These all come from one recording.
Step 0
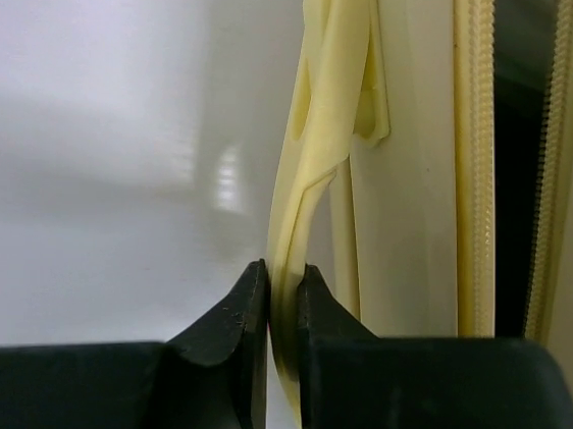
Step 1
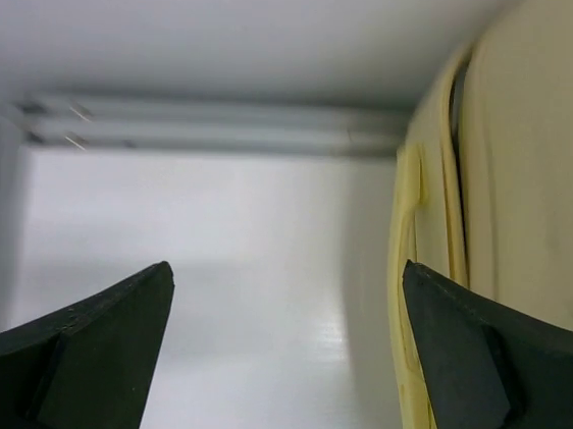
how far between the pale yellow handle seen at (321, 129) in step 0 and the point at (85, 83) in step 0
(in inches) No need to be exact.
About 4 inches
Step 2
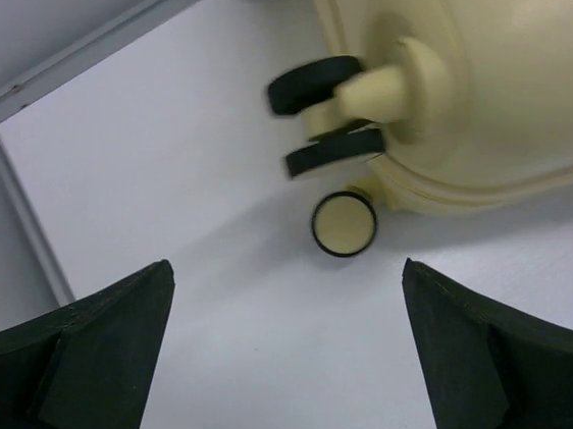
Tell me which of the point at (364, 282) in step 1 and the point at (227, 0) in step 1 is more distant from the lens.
The point at (364, 282) in step 1
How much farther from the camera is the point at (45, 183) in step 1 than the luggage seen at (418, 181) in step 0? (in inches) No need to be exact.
9 inches
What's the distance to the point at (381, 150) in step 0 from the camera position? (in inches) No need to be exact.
About 5 inches
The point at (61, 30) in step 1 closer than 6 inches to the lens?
No
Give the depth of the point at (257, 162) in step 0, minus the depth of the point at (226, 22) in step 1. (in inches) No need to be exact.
-5 inches
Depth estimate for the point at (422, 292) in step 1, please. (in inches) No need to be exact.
About 5 inches
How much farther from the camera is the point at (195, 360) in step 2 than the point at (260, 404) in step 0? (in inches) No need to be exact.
10 inches
